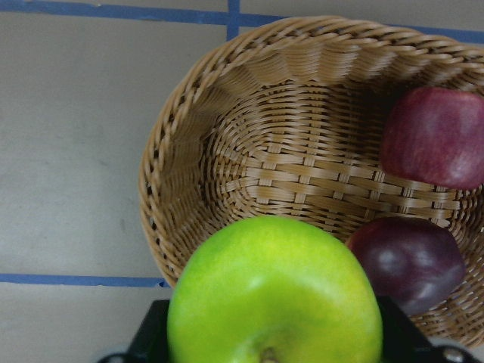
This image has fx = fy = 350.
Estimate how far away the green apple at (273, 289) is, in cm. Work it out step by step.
Physical span: about 7.7 cm
Endpoints: (175, 289), (371, 289)
Span in pixels = 371 - 175 = 196 px
Distance = focal length * physical span / span in pixels = 350 * 7.7 / 196 = 13.8 cm
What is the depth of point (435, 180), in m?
0.240
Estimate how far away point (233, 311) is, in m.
0.124
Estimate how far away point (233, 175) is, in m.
0.301
